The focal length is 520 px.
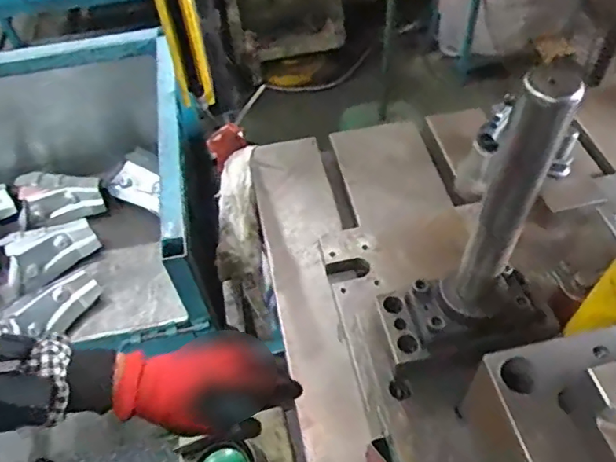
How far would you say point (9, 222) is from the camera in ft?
4.23

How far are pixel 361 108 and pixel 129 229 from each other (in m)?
1.45

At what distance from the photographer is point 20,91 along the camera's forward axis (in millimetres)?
1172

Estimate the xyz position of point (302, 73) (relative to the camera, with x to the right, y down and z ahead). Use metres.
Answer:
(-0.030, -0.794, 2.643)

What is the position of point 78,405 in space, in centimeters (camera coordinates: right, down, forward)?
(-19.6, 14.9, 44.8)

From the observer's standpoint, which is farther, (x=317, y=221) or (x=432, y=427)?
(x=317, y=221)

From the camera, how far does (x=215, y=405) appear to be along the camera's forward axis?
463mm

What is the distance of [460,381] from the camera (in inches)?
18.79

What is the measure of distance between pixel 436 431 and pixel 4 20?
2.28m

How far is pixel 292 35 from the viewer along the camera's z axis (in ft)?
8.78

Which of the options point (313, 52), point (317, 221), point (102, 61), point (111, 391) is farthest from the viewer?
point (313, 52)

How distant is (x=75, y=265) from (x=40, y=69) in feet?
1.47

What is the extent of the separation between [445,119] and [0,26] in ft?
6.65

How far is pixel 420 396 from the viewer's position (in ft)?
1.59

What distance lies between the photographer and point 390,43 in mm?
2755

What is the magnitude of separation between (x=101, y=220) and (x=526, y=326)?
1.11m

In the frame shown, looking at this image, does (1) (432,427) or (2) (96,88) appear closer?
(1) (432,427)

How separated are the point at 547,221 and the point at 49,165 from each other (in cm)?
116.2

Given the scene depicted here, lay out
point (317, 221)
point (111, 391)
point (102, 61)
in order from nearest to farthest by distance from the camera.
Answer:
1. point (111, 391)
2. point (317, 221)
3. point (102, 61)

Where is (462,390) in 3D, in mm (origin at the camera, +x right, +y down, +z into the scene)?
(138, 143, 470)

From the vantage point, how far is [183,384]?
46.4 cm

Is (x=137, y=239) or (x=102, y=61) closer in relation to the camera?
(x=102, y=61)

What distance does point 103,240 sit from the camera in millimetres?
1305
